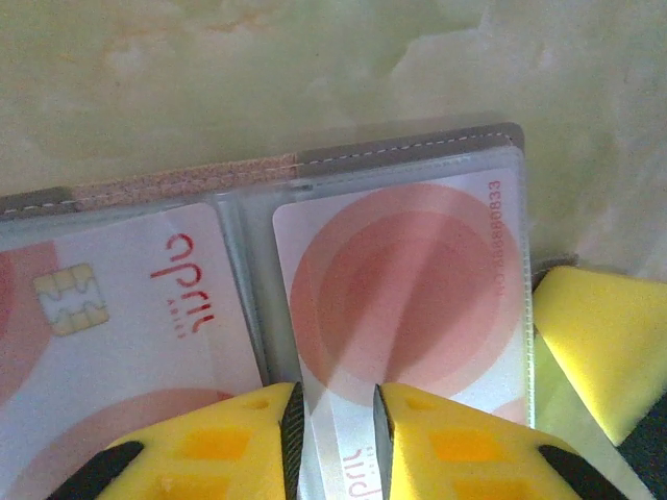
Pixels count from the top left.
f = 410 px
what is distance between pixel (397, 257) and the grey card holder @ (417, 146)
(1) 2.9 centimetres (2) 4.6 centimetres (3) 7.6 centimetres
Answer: 1
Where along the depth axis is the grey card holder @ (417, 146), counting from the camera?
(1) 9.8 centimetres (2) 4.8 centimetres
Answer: 1
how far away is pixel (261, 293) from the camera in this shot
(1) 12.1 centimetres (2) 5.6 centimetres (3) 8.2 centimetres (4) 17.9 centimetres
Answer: 3
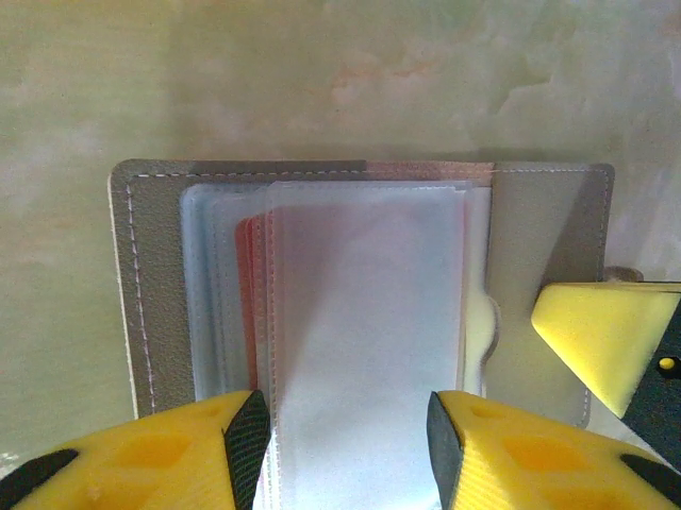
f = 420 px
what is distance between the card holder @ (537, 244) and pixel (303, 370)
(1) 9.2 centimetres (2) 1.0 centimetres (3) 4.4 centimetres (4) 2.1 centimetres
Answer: 1
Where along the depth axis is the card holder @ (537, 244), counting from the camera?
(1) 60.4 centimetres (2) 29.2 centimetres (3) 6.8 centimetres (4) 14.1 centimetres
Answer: 4
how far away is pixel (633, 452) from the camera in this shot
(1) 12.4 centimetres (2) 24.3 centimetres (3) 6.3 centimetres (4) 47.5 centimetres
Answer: 3
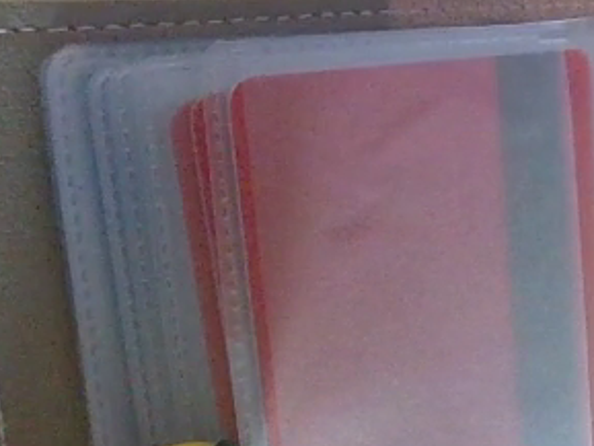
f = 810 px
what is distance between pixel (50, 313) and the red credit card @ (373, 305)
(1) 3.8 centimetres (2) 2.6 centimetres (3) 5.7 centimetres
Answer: 1
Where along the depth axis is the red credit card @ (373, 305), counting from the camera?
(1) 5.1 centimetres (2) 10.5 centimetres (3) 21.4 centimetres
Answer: 2
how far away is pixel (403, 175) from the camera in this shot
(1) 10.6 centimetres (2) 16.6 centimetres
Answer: 1
